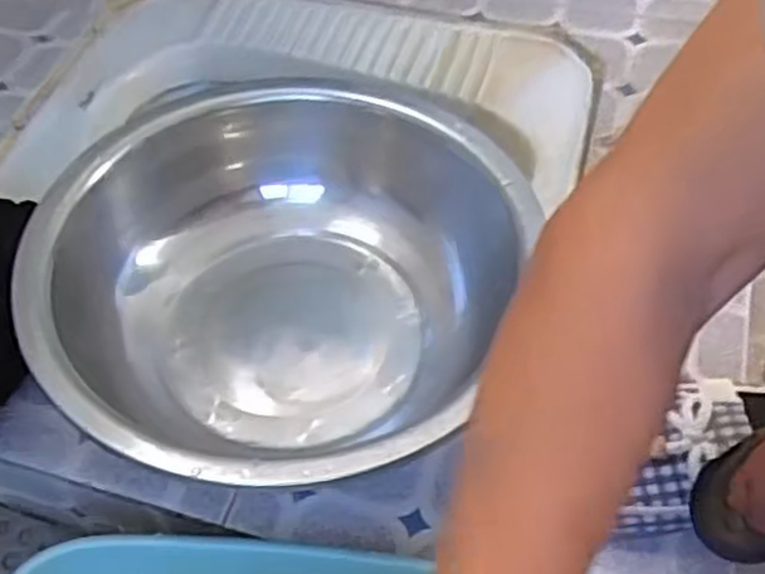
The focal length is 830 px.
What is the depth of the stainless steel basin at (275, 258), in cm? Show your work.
Edges: (12, 281), (517, 281)
Real size ≈ 34.8 cm
Size in pixels = 517 - 12 = 505 px
Distance = focal length * real size / size in pixels = 830 * 34.8 / 505 = 57.2 cm
